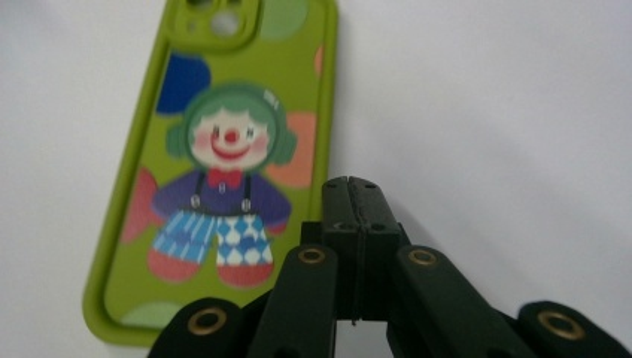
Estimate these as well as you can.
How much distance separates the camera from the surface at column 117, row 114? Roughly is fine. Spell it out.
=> One hundred thirty-four millimetres
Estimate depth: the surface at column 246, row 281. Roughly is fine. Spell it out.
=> One hundred eleven millimetres
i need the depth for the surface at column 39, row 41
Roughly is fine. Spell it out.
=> One hundred forty-five millimetres
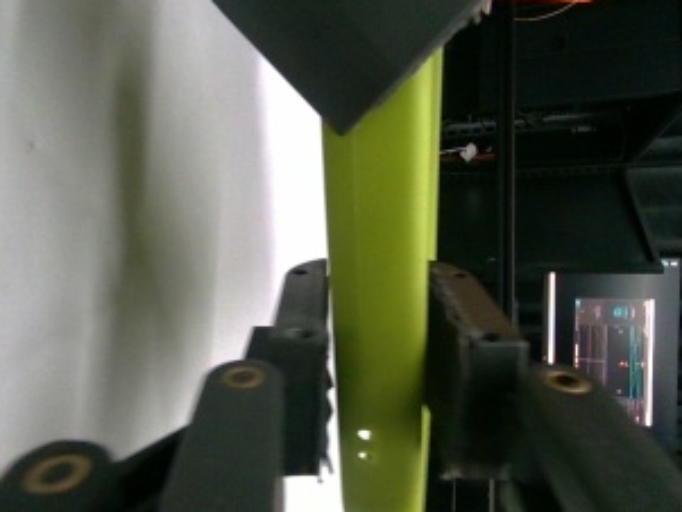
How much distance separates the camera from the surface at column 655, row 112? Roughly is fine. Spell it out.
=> One thousand eighty-one millimetres
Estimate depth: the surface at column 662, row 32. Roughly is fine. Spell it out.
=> One thousand twenty-two millimetres
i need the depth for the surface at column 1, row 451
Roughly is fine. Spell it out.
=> Eighty-five millimetres
